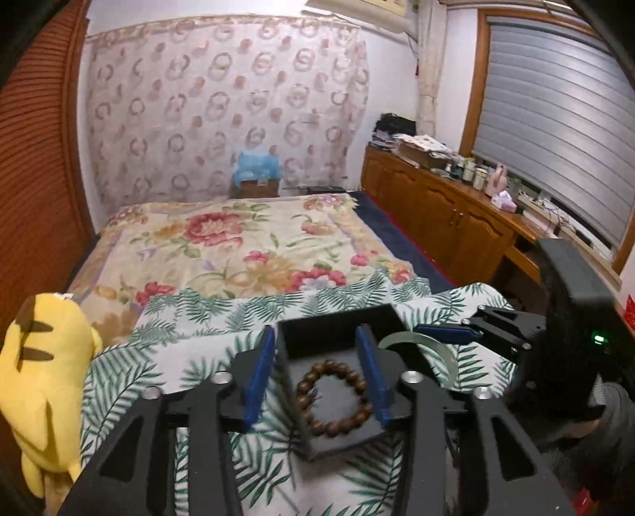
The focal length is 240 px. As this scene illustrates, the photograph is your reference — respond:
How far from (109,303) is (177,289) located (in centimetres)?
23.5

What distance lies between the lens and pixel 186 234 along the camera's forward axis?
92.1cm

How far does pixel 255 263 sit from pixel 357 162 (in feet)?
5.578

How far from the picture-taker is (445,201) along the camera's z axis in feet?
4.478

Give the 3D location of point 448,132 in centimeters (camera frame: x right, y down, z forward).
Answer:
(108.9, -114.5, 157.7)

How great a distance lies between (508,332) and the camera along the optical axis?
6.11 inches

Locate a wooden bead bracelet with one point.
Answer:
(335, 397)

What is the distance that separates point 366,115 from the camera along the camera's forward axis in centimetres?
181.8

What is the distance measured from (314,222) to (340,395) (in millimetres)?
970

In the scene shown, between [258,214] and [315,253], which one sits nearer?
[315,253]

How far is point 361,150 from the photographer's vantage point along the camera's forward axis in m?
2.027

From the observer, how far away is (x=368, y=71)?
5.026ft

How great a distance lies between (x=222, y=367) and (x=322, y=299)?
477 millimetres

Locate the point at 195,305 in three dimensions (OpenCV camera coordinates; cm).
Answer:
(-32.4, 9.3, 59.1)

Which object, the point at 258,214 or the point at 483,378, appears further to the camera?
the point at 258,214

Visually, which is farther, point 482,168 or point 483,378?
point 482,168

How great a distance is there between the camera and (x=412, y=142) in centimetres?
147.4

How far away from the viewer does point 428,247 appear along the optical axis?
1559mm
